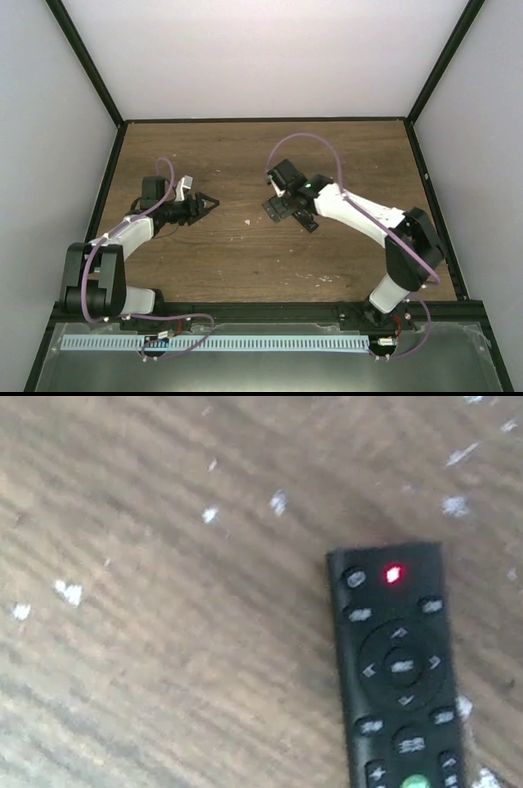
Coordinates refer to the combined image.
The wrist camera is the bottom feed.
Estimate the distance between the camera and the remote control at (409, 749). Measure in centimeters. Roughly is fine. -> Roughly 19cm from the viewpoint.
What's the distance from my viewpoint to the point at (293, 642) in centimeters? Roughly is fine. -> Looks like 20cm.
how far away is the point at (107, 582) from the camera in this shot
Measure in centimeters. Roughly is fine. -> Close to 20cm.
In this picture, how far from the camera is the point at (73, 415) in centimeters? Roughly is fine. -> Close to 20cm.
